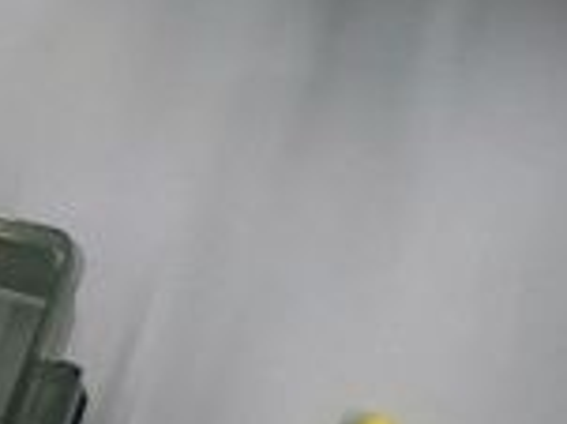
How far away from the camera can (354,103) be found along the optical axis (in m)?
0.276

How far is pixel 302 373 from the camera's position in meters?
0.224

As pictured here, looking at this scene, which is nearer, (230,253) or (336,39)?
(230,253)

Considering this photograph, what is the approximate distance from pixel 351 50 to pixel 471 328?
0.103m

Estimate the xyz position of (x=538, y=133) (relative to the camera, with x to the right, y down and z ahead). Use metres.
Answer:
(0.078, -0.024, 0.282)

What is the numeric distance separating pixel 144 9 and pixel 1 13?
0.160 feet

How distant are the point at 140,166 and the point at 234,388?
0.076 m

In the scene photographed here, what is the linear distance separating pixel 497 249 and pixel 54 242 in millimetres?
135

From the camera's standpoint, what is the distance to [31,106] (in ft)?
0.835

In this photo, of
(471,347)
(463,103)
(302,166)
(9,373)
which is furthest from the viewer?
(463,103)

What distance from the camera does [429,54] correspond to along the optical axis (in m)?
0.293

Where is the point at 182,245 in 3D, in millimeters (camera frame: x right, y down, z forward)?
(-30, 10, 238)

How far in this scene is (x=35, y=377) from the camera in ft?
0.558

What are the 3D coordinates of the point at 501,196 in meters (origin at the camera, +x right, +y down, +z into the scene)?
(0.064, -0.004, 0.266)

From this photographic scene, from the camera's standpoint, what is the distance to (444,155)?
27.1 cm

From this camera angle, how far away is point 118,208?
240mm

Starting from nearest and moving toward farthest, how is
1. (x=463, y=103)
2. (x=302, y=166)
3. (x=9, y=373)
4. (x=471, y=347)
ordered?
(x=9, y=373) < (x=471, y=347) < (x=302, y=166) < (x=463, y=103)

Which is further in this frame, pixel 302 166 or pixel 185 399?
pixel 302 166

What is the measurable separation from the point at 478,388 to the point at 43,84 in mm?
160

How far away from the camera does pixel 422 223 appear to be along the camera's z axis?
25.6 cm

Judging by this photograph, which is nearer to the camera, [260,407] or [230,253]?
[260,407]

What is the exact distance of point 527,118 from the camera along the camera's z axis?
0.933 ft

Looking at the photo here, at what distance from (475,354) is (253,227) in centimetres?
7.1
